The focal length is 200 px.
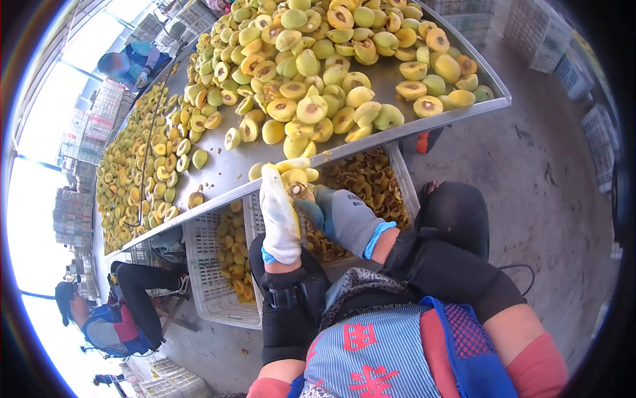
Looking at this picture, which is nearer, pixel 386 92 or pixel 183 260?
pixel 386 92

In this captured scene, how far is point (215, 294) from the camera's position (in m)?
0.75

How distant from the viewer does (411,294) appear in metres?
0.32

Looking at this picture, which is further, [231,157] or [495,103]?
[231,157]

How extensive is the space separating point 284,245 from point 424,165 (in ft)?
2.17

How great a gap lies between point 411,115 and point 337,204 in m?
0.28

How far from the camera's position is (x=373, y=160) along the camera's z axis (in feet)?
2.14

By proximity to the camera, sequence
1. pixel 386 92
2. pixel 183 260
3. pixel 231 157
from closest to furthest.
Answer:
pixel 386 92 → pixel 231 157 → pixel 183 260

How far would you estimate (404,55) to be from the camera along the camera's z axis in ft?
1.19

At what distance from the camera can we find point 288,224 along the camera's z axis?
0.913 feet

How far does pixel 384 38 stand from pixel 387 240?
1.405 ft

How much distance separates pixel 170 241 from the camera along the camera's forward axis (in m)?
0.71

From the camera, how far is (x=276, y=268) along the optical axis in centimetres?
28.8

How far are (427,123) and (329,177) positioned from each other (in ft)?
1.38

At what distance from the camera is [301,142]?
404mm

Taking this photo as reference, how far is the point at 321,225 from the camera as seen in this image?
298 millimetres

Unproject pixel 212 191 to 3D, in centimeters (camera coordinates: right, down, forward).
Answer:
(-29.1, -1.2, 51.5)

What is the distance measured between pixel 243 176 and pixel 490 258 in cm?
91.8

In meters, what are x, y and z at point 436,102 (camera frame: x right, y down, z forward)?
(0.234, -0.183, 0.319)

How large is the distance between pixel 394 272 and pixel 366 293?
0.421ft

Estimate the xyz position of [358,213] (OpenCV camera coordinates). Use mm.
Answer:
(59, 25, 294)

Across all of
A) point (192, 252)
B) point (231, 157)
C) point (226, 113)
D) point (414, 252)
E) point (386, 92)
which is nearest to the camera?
point (414, 252)
